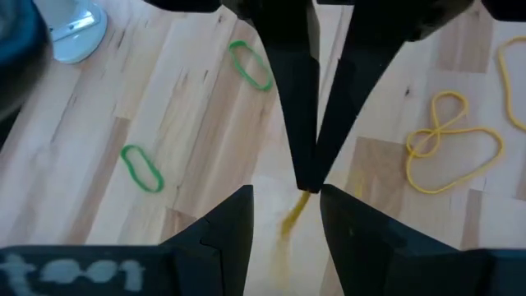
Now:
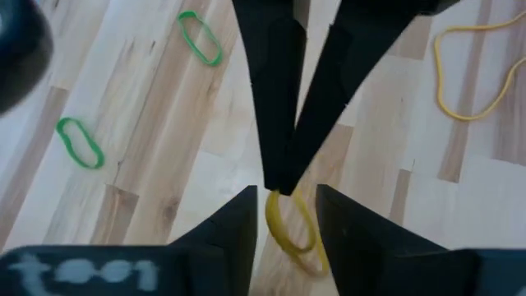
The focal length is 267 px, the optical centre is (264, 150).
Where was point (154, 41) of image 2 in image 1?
[206, 70]
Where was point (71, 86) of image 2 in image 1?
[133, 116]
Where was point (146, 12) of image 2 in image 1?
[199, 45]
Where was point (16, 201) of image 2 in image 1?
[86, 222]
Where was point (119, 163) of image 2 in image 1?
[178, 187]
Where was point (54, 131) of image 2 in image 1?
[119, 158]
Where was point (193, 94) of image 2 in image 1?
[246, 118]
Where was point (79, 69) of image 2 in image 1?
[139, 100]
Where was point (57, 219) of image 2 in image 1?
[122, 240]
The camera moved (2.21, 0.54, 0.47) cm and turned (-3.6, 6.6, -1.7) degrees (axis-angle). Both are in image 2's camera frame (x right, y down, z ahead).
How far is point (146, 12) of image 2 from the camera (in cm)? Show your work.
Match in image 1: (199, 45)
Lens distortion: small
Corrected for the turn = (199, 45) rotated by (3.6, -6.6, 1.7) degrees = (167, 18)
Parallax in x = 167 - 146 = 21 px
Pixels from centre = 167 - 264 = -97 px
Depth = (focal length * move right - pixels from centre * move ahead) / parallax = (267 * 2.21 - (-97) * 0.47) / 21 = (590.07 - (-45.59)) / 21 = 635.66 / 21 = 30.3 cm
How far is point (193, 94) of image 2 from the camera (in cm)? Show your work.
Match in image 1: (246, 118)
Lens distortion: small
Corrected for the turn = (246, 118) rotated by (3.6, -6.6, 1.7) degrees = (216, 99)
Parallax in x = 216 - 193 = 23 px
Pixels from centre = 216 - 264 = -48 px
Depth = (focal length * move right - pixels from centre * move ahead) / parallax = (267 * 2.21 - (-48) * 0.47) / 23 = (590.07 - (-22.56)) / 23 = 612.63 / 23 = 26.6 cm
